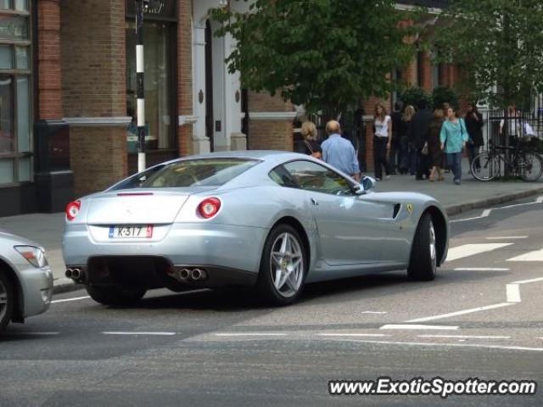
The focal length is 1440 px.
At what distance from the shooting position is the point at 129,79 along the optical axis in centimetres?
2558

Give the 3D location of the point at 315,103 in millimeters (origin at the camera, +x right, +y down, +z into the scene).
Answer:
(710, -1621, 23391)

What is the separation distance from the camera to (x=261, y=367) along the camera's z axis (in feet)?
27.4

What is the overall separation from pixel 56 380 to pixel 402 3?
30.8m

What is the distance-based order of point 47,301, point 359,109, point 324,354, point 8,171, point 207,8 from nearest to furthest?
point 324,354 < point 47,301 < point 8,171 < point 207,8 < point 359,109

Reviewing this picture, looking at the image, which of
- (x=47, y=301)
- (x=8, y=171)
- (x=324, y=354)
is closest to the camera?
(x=324, y=354)

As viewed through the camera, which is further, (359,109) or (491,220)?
(359,109)

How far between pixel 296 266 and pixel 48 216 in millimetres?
10789

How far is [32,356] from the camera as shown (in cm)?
913

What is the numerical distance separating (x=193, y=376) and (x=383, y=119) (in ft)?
79.4

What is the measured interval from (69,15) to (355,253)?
12843 millimetres

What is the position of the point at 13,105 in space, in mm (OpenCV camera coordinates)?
(-3998, -1517, 22266)

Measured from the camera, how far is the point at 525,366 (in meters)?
8.24

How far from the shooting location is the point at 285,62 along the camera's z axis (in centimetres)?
2281

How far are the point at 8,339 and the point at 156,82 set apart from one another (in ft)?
55.9

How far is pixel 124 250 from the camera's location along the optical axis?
11.2 meters

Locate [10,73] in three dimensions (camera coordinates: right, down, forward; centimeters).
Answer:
(-400, -200, 2208)

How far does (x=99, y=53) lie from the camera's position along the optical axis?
24.1 meters

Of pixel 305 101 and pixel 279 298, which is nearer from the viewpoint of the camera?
pixel 279 298

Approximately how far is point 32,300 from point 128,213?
1370mm

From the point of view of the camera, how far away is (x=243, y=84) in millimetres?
23859

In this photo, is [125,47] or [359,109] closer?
[125,47]

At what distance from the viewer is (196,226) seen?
36.3 ft
